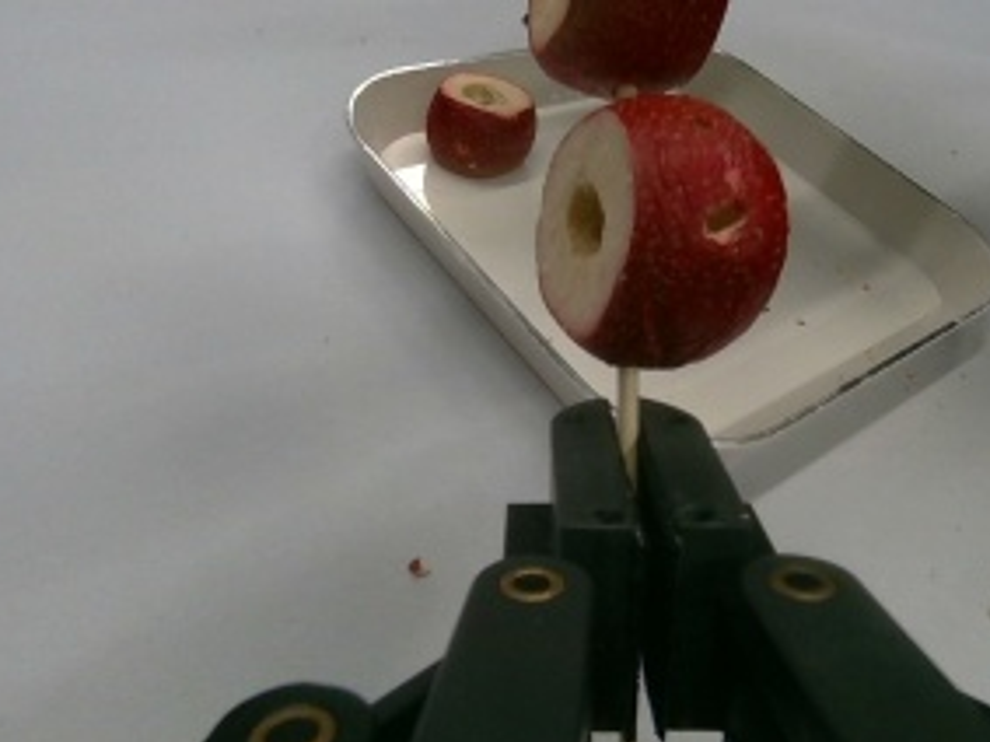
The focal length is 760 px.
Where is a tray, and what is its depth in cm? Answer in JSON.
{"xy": [890, 278], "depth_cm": 22.6}
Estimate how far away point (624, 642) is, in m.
0.078
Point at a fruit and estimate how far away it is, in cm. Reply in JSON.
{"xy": [666, 225], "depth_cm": 7.1}
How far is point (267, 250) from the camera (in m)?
0.186
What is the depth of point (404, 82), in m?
0.216
